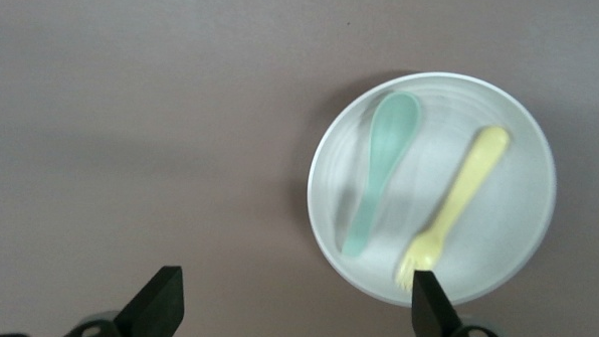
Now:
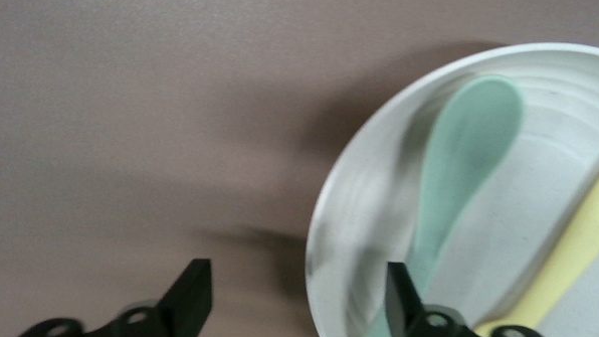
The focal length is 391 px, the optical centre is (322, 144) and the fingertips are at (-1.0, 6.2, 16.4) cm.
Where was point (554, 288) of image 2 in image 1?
[456, 210]
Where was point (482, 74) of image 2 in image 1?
[395, 91]
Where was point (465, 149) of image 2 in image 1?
[392, 132]
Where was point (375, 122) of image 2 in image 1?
[339, 118]
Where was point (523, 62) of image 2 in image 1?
[419, 82]
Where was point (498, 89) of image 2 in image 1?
[404, 99]
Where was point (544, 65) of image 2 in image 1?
[432, 83]
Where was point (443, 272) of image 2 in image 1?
[390, 204]
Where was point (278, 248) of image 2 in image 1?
[292, 188]
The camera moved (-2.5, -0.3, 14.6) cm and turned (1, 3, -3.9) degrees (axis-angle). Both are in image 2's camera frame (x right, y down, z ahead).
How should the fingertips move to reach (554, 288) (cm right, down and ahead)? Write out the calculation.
Same point in image 1: (456, 210)
Lens distortion: small
Without the rotation = (456, 210) rotated by (-1, -3, 3.9) degrees = (429, 224)
Shift in x = 429 - 554 = -125 px
Pixels from centre = 429 - 322 = 107 px
Depth = (focal length * move right - pixels from centre * move ahead) / shift = (391 * (-2.5) - 107 * 14.6) / (-125) = (-977.5 - 1562.2) / (-125) = -2539.7 / (-125) = 20.3 cm
Right of the camera ~ 12.2 cm
Down from the camera ~ 7.6 cm
Offset = (right, down, depth) - fingertips = (12.2, 7.6, 20.3) - (-1.0, 6.2, 16.4) = (13.2, 1.4, 3.9) cm
If I closed now, would that point be between the fingertips? no
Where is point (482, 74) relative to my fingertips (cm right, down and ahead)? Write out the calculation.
Same point in image 1: (395, 91)
Lens distortion: small
Without the rotation = (395, 91) rotated by (-1, -3, 3.9) degrees = (377, 103)
Shift in x = 377 - 482 = -105 px
Pixels from centre = 377 - 322 = 55 px
Depth = (focal length * move right - pixels from centre * move ahead) / shift = (391 * (-2.5) - 55 * 14.6) / (-105) = (-977.5 - 803) / (-105) = -1780.5 / (-105) = 17.0 cm
Right of the camera = (x - centre x) * depth / focal length = (482 - 322) * 17.0 / 391 = 7.0 cm
Down from the camera = (y - centre y) * depth / focal length = (74 - 144) * 17.0 / 391 = -3.0 cm
Offset = (right, down, depth) - fingertips = (7.0, -3.0, 17.0) - (-1.0, 6.2, 16.4) = (8.0, -9.2, 0.6) cm
If I closed now, would that point be between the fingertips? no
